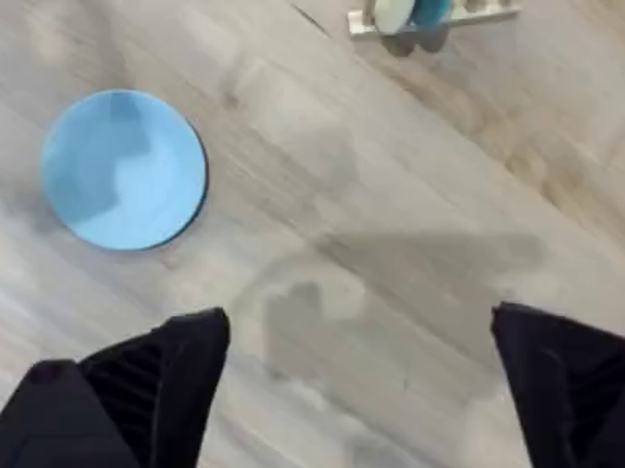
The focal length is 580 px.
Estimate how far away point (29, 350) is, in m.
0.430
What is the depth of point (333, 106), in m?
0.433
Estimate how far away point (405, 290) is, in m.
0.447
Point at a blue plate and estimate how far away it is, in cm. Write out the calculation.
Pixel: (122, 168)
Edges: (43, 169), (206, 169)
Span in pixels = 206 - 43 = 163 px
Physical span: about 11.5 cm
Depth = focal length * physical span / span in pixels = 580 * 11.5 / 163 = 40.9 cm
